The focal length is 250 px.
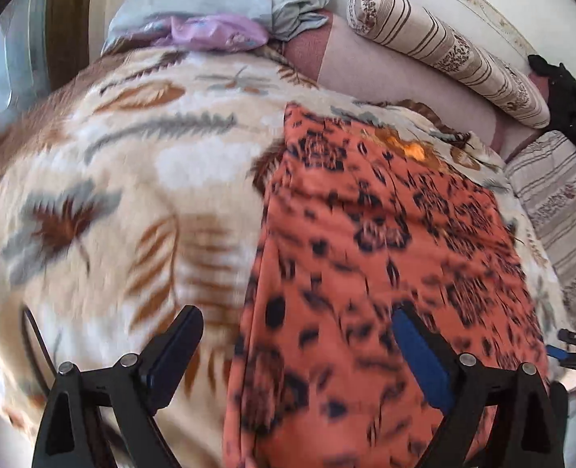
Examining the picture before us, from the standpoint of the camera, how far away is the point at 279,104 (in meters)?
0.38

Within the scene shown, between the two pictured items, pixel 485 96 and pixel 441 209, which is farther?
pixel 485 96

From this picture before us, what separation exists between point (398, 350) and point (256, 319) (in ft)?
0.40

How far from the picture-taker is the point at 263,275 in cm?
18.8

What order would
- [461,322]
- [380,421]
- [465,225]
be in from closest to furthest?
[380,421]
[461,322]
[465,225]

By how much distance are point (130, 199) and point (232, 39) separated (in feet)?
1.45

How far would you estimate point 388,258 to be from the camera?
0.23 metres

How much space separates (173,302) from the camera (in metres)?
0.16

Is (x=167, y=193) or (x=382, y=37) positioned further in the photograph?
(x=382, y=37)

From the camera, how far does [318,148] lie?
0.30 meters

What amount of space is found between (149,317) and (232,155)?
0.663ft

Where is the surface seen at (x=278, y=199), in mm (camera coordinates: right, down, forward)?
(-9, -33, 239)

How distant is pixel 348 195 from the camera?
26.1cm

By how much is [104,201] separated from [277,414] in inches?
9.24

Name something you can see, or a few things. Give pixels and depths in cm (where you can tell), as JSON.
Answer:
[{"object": "bolster", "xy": [439, 45]}, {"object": "orange garment", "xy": [378, 264], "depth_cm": 23.0}, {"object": "blanket", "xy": [135, 203], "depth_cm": 20.0}]

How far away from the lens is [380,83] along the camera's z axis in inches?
20.71

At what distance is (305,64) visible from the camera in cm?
51.6

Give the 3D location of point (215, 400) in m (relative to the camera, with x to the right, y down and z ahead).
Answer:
(-0.048, 0.107, 0.131)
